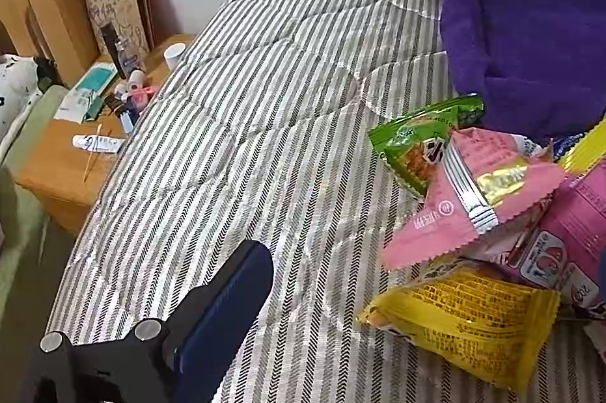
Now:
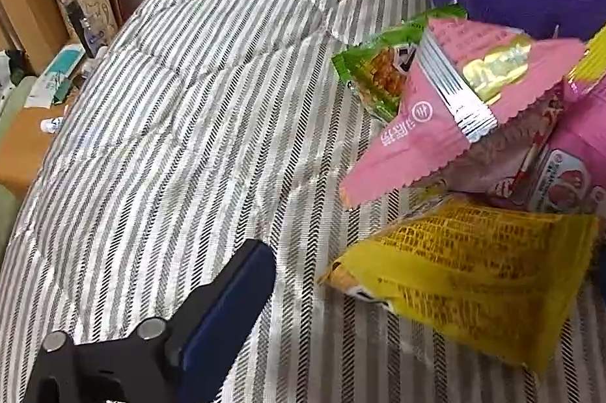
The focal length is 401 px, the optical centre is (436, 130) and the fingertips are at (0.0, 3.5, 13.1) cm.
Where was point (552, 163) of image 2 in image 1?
[540, 240]
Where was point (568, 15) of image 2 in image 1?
[570, 103]
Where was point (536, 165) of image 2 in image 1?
[528, 241]
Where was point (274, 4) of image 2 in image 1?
[313, 68]
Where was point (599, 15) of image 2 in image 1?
[596, 102]
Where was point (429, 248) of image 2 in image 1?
[444, 303]
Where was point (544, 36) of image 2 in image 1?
[542, 142]
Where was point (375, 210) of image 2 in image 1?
[403, 270]
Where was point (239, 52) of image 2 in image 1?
[285, 115]
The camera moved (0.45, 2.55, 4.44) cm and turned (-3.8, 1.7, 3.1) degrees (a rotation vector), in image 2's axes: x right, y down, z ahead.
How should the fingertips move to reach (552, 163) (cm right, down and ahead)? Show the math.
In image 1: (540, 240)
Lens distortion: too large to triangulate
Depth ≈ 14.0 cm
Right of the camera ≈ 4.2 cm
Down from the camera ≈ 1.2 cm
Offset = (right, down, depth) - fingertips = (4.2, 1.2, 14.0) - (0.0, 3.5, 13.1) = (4.2, -2.3, 0.9) cm
Between the fingers? no
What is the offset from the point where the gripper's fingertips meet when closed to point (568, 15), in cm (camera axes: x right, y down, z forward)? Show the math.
In image 1: (570, 103)
Lens distortion: too large to triangulate
Depth ≈ 21.0 cm
Right of the camera ≈ 7.4 cm
Down from the camera ≈ -6.5 cm
Offset = (right, down, depth) - fingertips = (7.4, -6.5, 21.0) - (0.0, 3.5, 13.1) = (7.4, -10.0, 7.9) cm
Between the fingers? no
